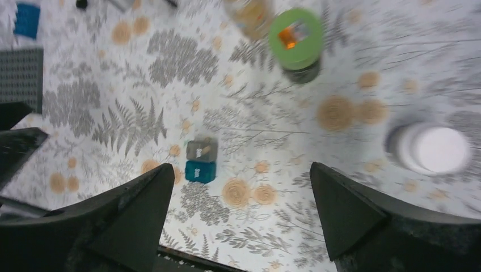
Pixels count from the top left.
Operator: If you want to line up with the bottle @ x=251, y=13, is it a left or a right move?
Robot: Hmm, right.
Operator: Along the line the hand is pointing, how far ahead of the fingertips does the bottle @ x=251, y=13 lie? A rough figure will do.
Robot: Roughly 20 cm ahead of the tips.
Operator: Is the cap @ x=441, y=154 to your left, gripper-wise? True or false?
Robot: False
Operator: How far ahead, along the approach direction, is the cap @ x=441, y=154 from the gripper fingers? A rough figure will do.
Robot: Still 4 cm.
